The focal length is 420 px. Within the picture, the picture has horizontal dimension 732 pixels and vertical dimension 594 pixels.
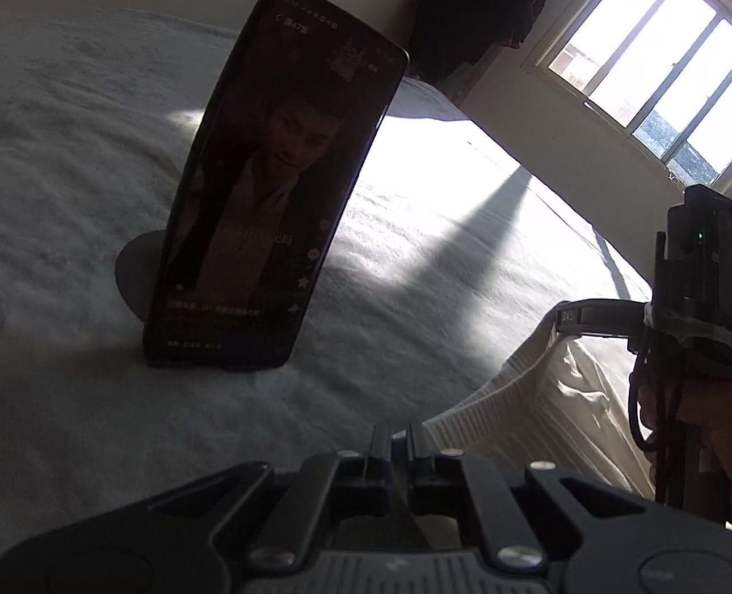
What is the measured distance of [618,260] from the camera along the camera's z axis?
116.1cm

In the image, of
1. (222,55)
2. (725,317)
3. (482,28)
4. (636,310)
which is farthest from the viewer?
(482,28)

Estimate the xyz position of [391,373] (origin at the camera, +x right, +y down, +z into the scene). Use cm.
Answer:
(1.3, 4.1, 22.4)

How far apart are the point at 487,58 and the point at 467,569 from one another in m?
2.59

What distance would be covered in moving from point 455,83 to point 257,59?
7.864 feet

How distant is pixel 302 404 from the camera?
181 millimetres

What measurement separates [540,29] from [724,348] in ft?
8.50

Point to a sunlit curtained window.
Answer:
(667, 76)

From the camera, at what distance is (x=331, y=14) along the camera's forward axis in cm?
13.7

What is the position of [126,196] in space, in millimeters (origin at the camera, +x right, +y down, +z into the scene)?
(-143, -62, 220)

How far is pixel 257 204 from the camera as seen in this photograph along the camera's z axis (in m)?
0.16

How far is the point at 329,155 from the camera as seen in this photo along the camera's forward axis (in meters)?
0.17

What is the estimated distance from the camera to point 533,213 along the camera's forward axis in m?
0.81

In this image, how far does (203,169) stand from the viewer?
0.461 ft

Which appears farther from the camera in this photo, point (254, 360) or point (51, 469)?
point (254, 360)

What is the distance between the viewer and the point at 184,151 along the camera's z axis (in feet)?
0.94

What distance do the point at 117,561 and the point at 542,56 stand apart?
8.851 ft

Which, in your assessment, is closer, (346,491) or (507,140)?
(346,491)
